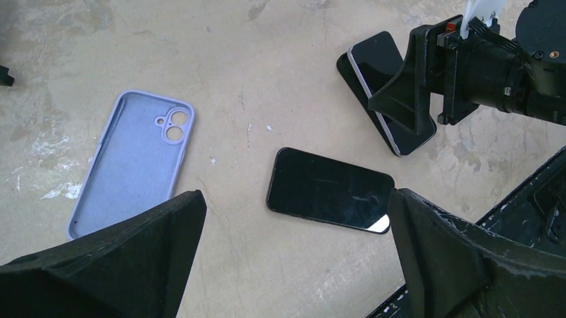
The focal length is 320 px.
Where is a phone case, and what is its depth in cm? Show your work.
Position in the image: (139, 154)
Edge pixels: (93, 157), (173, 188)
Apparent size = √((173 − 93)² + (188 − 157)²) = 86 px
Real size ≈ 7.8 cm
Distance = focal length × real size ÷ apparent size = 320 × 7.8 ÷ 86 = 29.0 cm
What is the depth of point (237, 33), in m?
0.381
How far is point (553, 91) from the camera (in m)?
0.200
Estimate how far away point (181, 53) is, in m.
0.354
